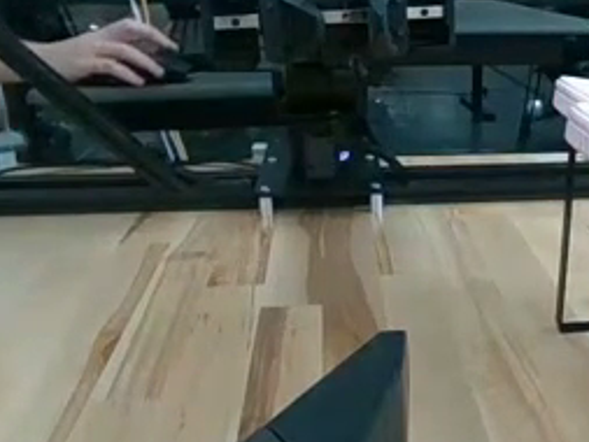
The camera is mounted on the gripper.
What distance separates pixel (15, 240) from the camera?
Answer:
28.1in
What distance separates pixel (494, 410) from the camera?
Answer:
16.2in
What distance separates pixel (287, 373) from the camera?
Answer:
18.3in
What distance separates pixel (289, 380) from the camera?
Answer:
18.1in
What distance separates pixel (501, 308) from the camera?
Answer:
20.8in
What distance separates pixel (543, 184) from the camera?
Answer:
30.3in
